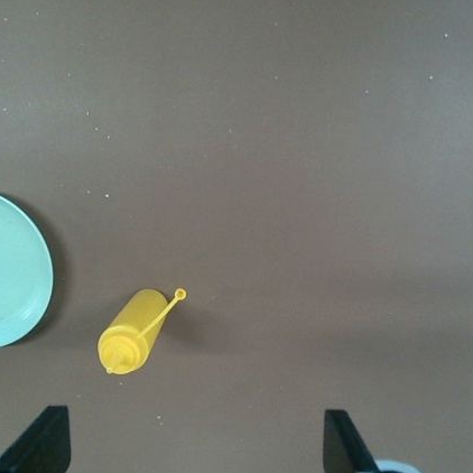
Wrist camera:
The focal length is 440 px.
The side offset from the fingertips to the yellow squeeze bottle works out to 0.080m left.
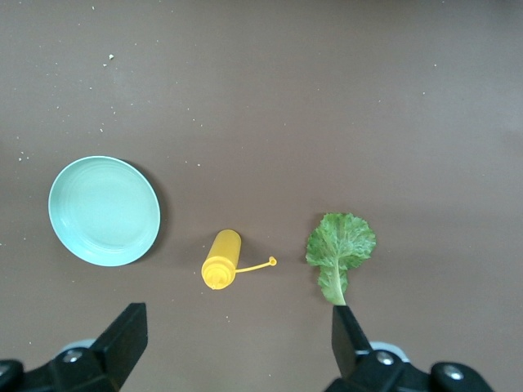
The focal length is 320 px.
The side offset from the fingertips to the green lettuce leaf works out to 0.152m right.
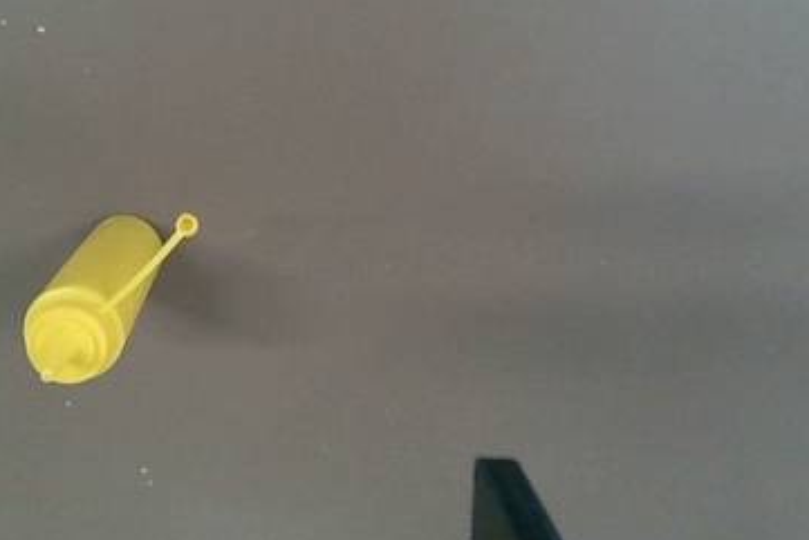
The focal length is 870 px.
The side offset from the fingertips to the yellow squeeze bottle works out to 0.078m left.
